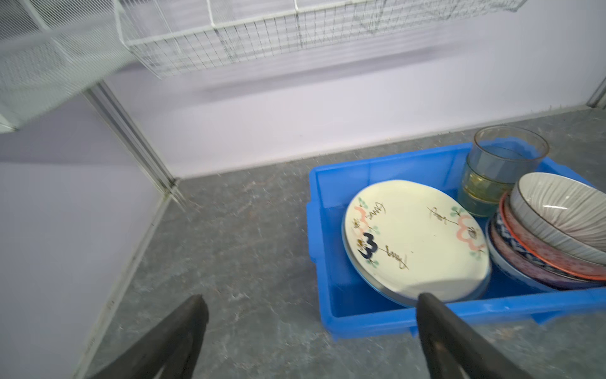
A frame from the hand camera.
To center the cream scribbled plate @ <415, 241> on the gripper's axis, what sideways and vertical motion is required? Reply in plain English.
Move the gripper 17.0 centimeters right and 13.1 centimeters down.
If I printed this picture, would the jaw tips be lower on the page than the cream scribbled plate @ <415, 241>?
Yes.
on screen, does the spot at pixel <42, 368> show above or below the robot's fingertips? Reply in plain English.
In the frame, the spot at pixel <42, 368> is below the robot's fingertips.
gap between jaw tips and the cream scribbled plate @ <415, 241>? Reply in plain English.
Around 29.1 centimeters, I'd say.
